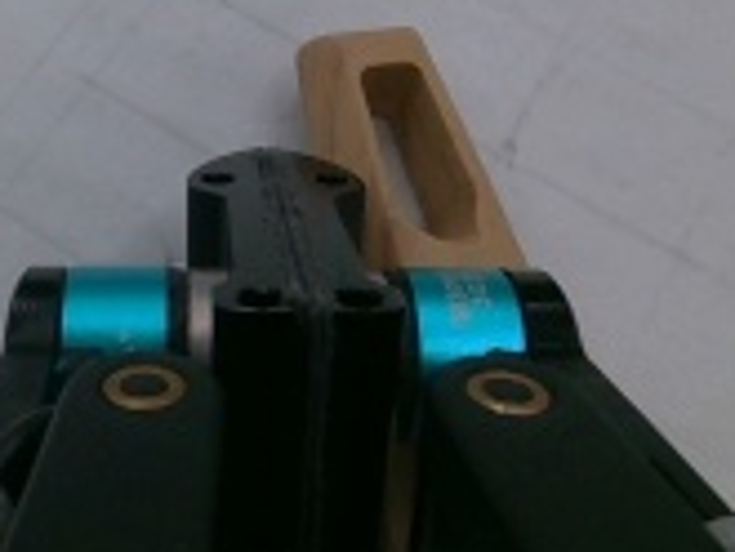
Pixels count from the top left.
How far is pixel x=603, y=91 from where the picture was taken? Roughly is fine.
13 centimeters

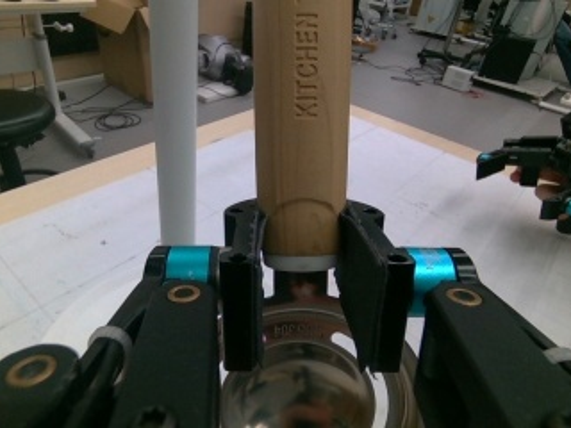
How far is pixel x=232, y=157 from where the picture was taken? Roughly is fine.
55 centimeters

